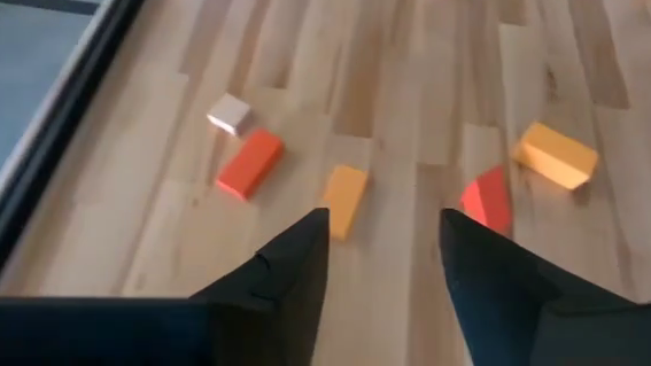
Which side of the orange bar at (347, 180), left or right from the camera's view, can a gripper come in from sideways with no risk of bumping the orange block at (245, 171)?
right

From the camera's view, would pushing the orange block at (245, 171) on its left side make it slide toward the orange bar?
yes

